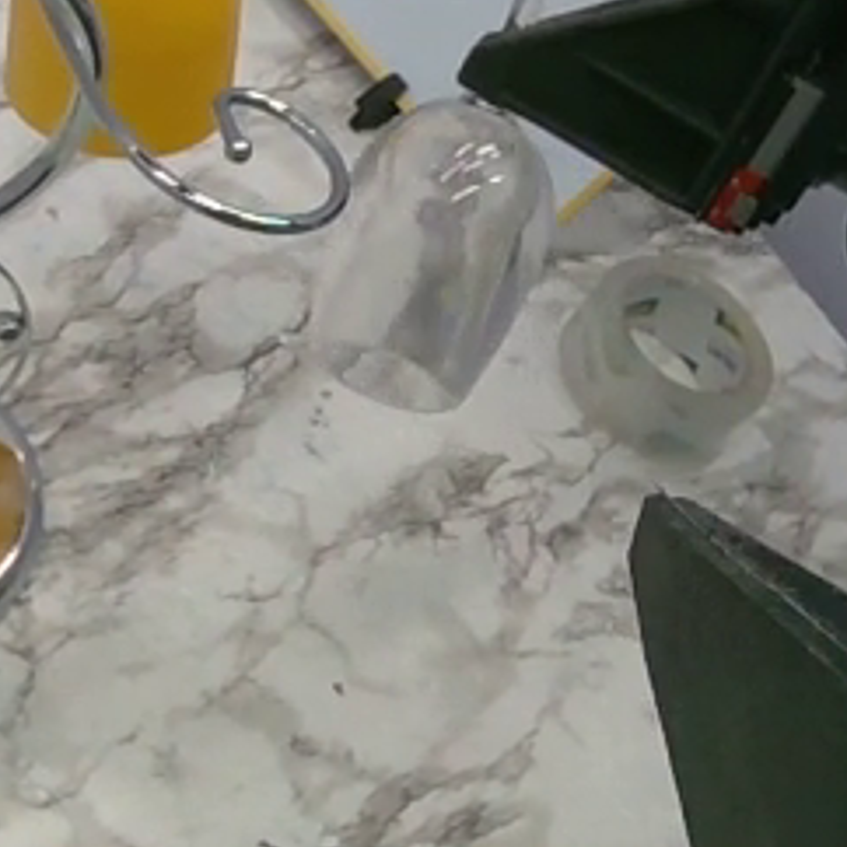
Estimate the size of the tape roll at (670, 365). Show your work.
Real size ≈ 10.2 cm
Edges: (590, 300), (739, 422)
Size in the image = √((739 − 590)² + (422 − 300)²) = 193 px
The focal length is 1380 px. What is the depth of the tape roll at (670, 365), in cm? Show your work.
Distance from the camera = focal length × real size / size in the image = 1380 × 10.2 / 193 = 72.9 cm
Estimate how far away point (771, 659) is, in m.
0.110
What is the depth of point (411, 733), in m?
0.599
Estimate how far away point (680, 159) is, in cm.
40.4
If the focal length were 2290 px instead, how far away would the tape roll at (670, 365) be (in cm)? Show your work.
Distance from the camera = focal length × real size / size in the image = 2290 × 10.2 / 193 = 121.0 cm
